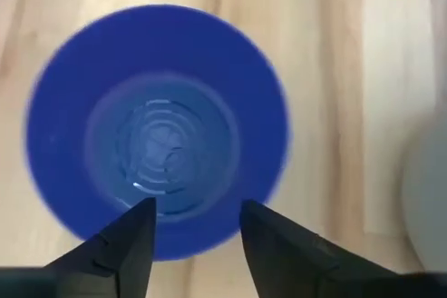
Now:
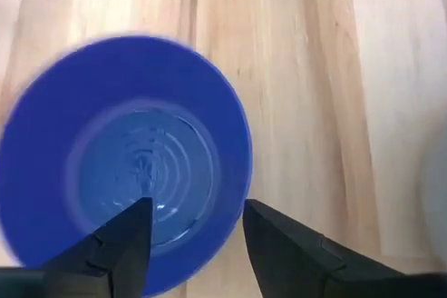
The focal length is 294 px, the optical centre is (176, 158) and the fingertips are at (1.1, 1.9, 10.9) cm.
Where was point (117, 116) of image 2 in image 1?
[137, 84]
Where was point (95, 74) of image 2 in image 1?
[126, 41]
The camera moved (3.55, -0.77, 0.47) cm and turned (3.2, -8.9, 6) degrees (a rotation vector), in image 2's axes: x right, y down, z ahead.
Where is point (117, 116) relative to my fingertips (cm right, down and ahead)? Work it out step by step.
Match in image 1: (137, 84)
Lens distortion: small
Corrected for the turn = (137, 84) rotated by (-3.2, 8.9, -6) degrees = (177, 104)
Parallax in x = 177 - 117 = 60 px
Pixels from centre = 177 - 176 = 1 px
Depth = (focal length * move right - pixels from centre * move ahead) / parallax = (294 * 3.55 - 1 * 0.47) / 60 = (1043.7 - 0.47) / 60 = 1043.23 / 60 = 17.4 cm
Right of the camera = (x - centre x) * depth / focal length = (117 - 176) * 17.4 / 294 = -3.5 cm
Down from the camera = (y - centre y) * depth / focal length = (116 - 158) * 17.4 / 294 = -2.5 cm
Offset = (right, down, depth) - fingertips = (-3.5, -2.5, 17.4) - (1.1, 1.9, 10.9) = (-4.6, -4.4, 6.5) cm
Would closing now pinch that exact spot? no
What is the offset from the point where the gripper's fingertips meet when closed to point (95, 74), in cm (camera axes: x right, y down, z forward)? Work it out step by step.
Match in image 1: (126, 41)
Lens distortion: small
Corrected for the turn = (126, 41) rotated by (-3.2, 8.9, -6) degrees = (162, 65)
Parallax in x = 162 - 95 = 67 px
Pixels from centre = 162 - 176 = -14 px
Depth = (focal length * move right - pixels from centre * move ahead) / parallax = (294 * 3.55 - (-14) * 0.47) / 67 = (1043.7 - (-6.58)) / 67 = 1050.28 / 67 = 15.7 cm
Right of the camera = (x - centre x) * depth / focal length = (95 - 176) * 15.7 / 294 = -4.3 cm
Down from the camera = (y - centre y) * depth / focal length = (74 - 158) * 15.7 / 294 = -4.5 cm
Offset = (right, down, depth) - fingertips = (-4.3, -4.5, 15.7) - (1.1, 1.9, 10.9) = (-5.4, -6.4, 4.8) cm
Would closing now pinch that exact spot? no
